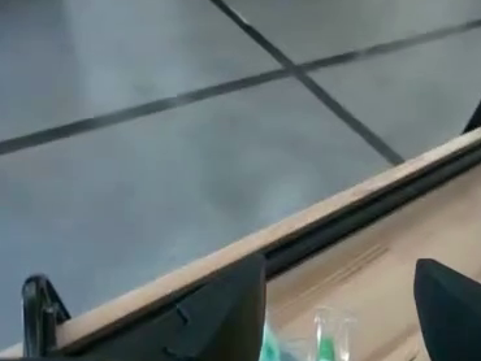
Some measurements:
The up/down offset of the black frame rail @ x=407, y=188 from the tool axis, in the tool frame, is 2.5 inches down.
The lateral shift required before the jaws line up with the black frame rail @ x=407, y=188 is 3.5 inches right.
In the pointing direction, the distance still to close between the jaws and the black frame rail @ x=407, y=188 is 11.5 inches.
